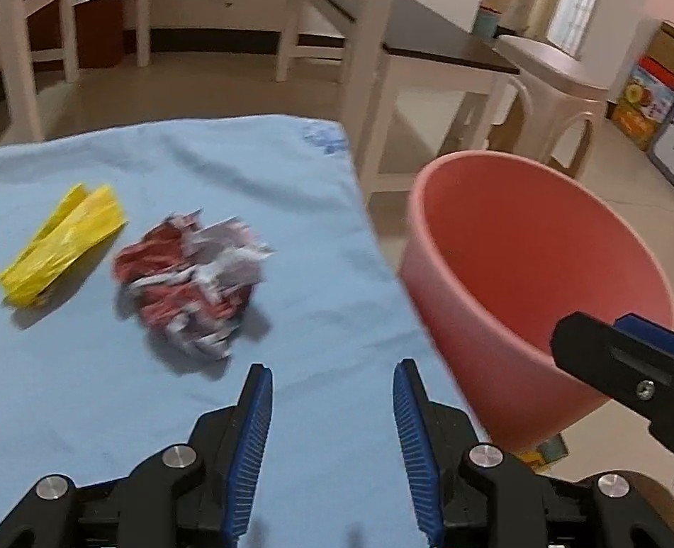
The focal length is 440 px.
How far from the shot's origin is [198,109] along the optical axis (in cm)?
129.7

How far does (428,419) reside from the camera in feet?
0.30

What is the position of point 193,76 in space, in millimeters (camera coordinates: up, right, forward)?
(731, -533, 1447)

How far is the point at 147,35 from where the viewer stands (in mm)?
1395

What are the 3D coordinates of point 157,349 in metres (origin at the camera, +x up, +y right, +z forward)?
(-0.039, -0.091, 0.207)

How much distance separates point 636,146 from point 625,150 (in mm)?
209

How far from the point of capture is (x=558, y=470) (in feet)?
2.27

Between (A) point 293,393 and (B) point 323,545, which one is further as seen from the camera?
(A) point 293,393

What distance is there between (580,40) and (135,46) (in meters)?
2.56

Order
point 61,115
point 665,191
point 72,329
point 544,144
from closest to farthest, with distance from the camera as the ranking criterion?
point 72,329 < point 544,144 < point 61,115 < point 665,191

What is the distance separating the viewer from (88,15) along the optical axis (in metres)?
1.22

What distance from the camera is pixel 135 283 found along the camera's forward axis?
0.20 meters

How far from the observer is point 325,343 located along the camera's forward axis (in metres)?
0.23

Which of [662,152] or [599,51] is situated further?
[599,51]

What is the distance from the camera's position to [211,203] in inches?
11.13

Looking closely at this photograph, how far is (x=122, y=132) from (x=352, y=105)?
48.9cm

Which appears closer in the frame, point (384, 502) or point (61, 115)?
point (384, 502)

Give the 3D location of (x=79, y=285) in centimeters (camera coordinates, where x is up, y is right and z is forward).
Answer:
(-0.7, -14.9, 22.1)

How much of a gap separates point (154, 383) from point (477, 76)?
813 mm

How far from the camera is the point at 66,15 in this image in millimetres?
1125

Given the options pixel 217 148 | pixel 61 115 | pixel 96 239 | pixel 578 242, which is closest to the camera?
pixel 96 239

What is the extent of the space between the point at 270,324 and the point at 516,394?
139mm

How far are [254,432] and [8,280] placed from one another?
0.605 ft
